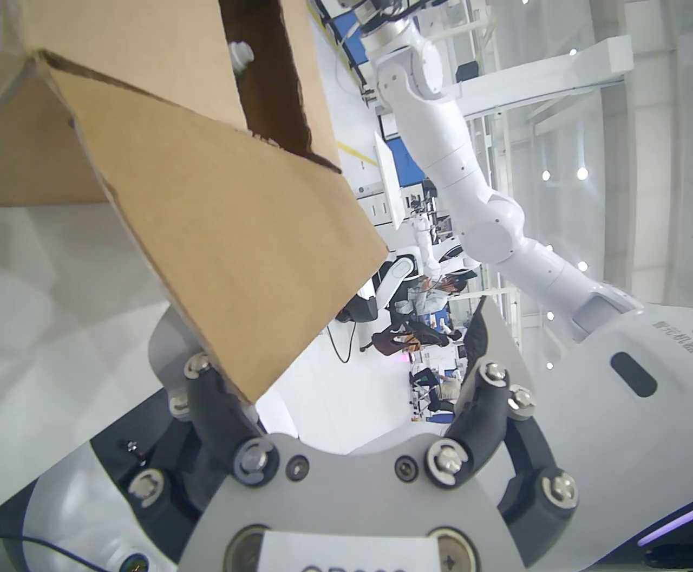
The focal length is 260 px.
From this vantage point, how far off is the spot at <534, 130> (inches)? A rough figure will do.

200 in

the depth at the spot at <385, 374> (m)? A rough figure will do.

3.26 m

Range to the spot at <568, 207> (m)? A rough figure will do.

5.01 m

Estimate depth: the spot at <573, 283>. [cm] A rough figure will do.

44 cm

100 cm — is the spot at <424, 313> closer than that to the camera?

nope

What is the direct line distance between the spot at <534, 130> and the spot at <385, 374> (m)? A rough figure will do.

5.75 m

